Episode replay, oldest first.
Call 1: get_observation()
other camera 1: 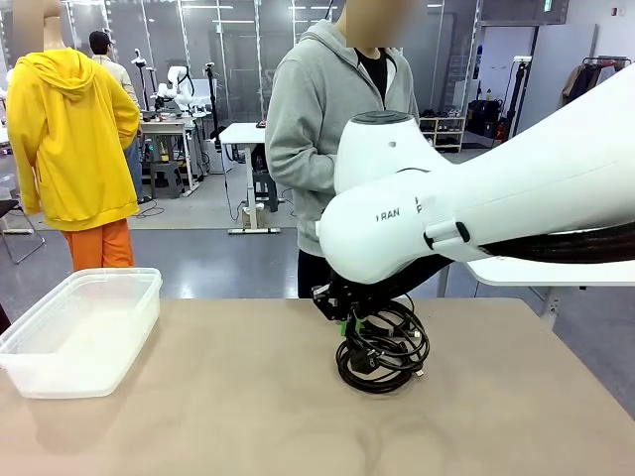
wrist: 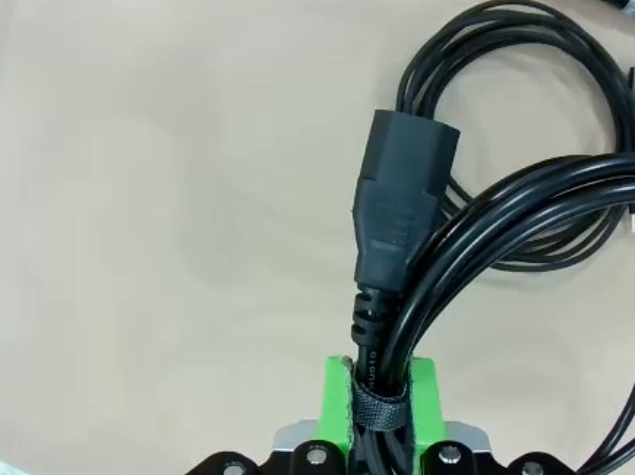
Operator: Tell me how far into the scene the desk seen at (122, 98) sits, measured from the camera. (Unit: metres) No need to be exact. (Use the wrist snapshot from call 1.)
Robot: 0.31m.
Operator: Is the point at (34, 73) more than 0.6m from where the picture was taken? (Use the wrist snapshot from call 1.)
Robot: No.
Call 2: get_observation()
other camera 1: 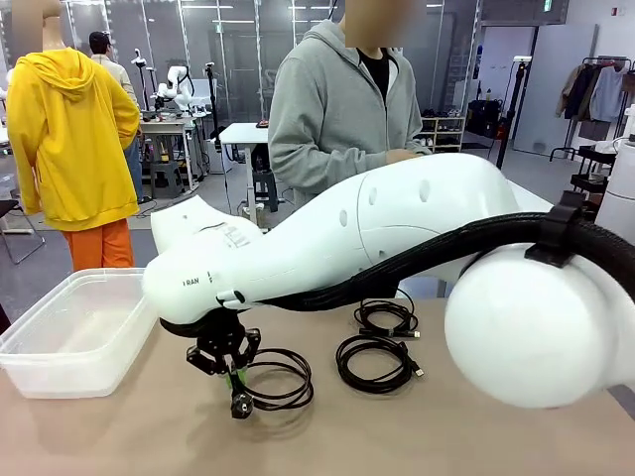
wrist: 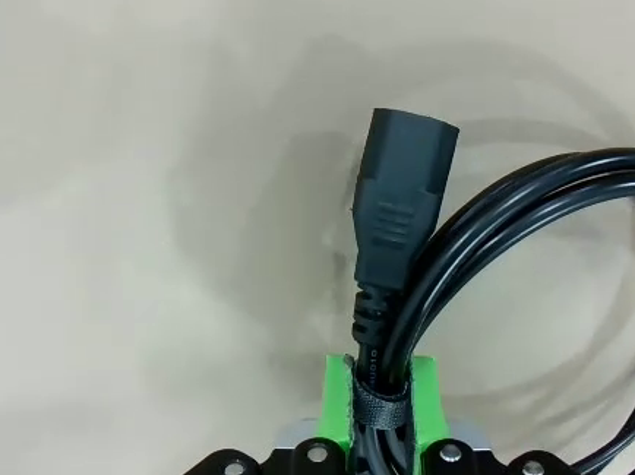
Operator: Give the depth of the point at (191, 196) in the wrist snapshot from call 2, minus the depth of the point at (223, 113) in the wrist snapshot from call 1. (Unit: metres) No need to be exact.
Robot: -0.15m.
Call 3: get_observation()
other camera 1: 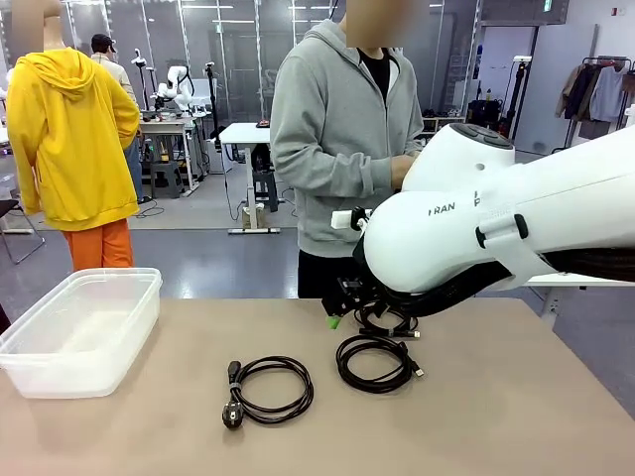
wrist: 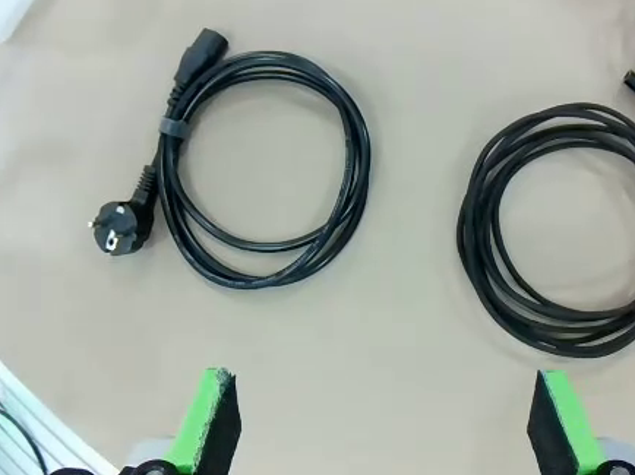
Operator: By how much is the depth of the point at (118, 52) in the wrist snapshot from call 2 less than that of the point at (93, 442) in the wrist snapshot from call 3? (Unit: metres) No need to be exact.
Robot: 0.25m.
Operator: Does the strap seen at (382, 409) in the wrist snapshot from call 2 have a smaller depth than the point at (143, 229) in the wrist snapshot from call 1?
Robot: Yes.
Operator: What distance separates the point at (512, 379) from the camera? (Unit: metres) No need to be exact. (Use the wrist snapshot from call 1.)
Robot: 0.31m.
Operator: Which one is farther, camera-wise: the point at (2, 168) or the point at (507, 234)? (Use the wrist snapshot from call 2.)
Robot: The point at (2, 168).
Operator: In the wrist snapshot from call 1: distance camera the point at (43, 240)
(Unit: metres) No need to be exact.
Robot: 0.33m.
